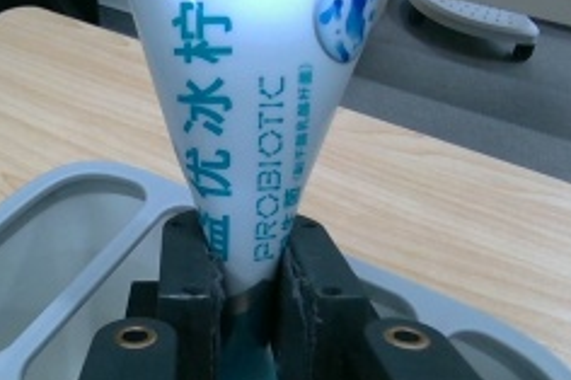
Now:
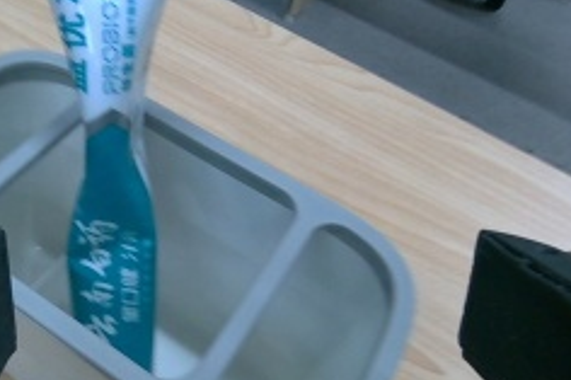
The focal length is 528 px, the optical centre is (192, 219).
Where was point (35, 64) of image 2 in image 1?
[90, 170]
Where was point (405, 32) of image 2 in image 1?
[436, 92]
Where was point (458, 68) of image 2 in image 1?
[498, 120]
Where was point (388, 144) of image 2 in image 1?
[464, 208]
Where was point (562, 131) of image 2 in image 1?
out of view
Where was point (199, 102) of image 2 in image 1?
hidden
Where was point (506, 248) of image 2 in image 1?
on the gripper
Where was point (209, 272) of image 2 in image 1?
out of view
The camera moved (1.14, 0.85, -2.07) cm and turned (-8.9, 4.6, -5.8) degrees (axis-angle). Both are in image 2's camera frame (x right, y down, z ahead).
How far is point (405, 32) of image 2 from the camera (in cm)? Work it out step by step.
In image 1: (436, 92)
Lens distortion: small
Without the rotation = (436, 92) rotated by (8.9, -4.6, 5.8) degrees = (412, 32)
Parallax in x = 412 - 405 = 7 px, too small to triangulate
Depth ≈ 144.7 cm
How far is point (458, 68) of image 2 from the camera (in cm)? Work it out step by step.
In image 1: (498, 120)
Lens distortion: small
Without the rotation = (498, 120) rotated by (8.9, -4.6, 5.8) degrees = (466, 68)
Parallax in x = 466 - 458 = 8 px, too small to triangulate
Depth ≈ 138.8 cm
